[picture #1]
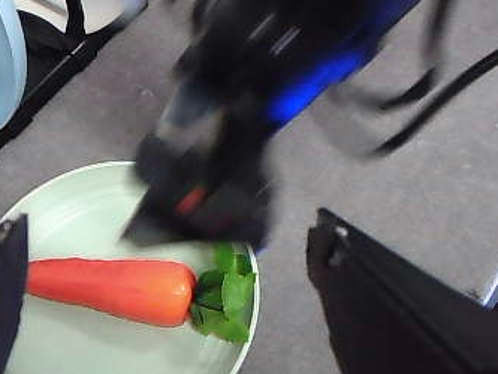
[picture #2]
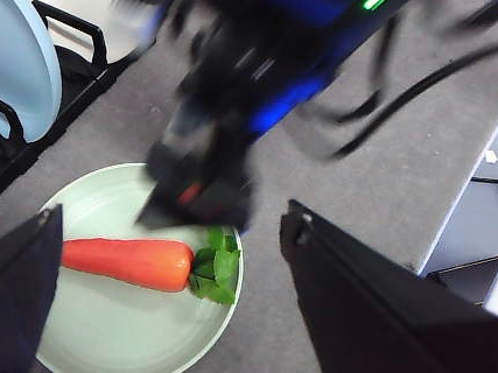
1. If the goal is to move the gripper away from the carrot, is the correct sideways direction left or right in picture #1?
right
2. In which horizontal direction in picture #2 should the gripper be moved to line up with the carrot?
left
